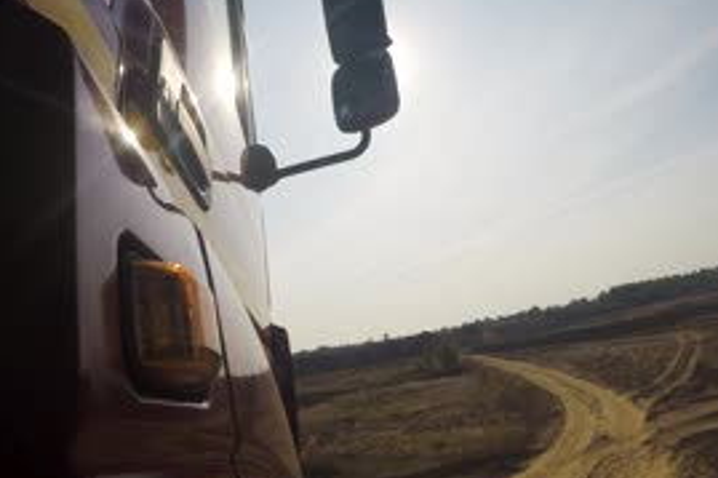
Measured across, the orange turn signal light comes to 0.11 m.
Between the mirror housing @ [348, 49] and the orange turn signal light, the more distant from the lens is the mirror housing.
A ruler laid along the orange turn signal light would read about 0.18 m.
